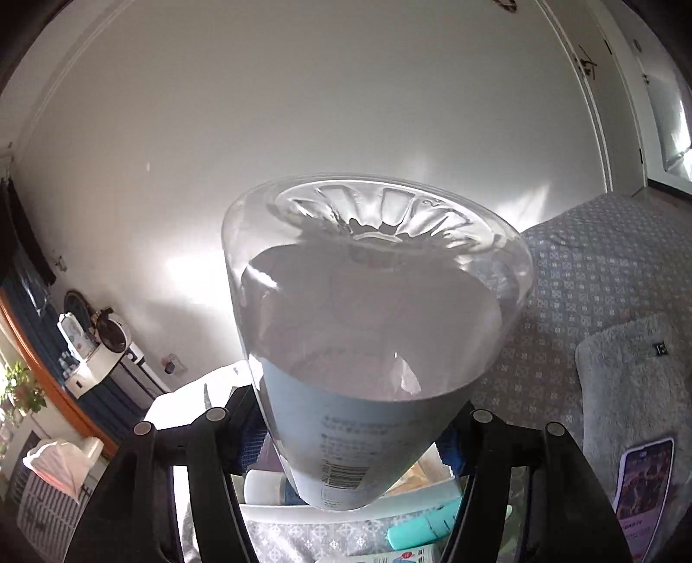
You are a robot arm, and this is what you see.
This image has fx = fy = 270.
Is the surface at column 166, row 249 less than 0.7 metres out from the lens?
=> No.
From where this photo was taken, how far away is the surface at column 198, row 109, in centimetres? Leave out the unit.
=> 74
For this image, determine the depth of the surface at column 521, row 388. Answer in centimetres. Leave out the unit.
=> 29
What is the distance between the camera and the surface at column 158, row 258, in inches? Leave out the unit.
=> 40
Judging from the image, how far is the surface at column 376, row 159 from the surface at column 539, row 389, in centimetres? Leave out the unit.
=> 90
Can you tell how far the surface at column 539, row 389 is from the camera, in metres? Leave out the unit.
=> 0.27
